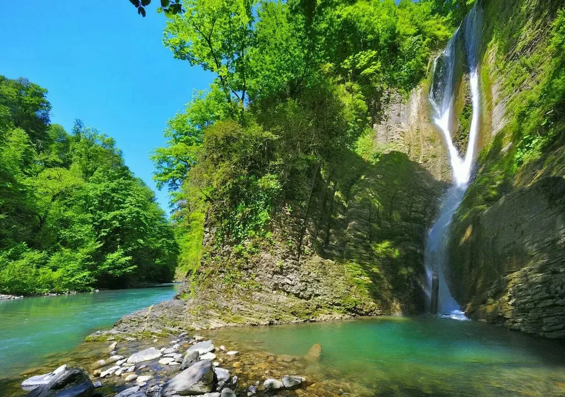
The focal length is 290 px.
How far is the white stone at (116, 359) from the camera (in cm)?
554.7
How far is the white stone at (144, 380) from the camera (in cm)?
452.0
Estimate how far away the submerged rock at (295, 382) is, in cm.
434.8
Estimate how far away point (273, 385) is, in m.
4.289
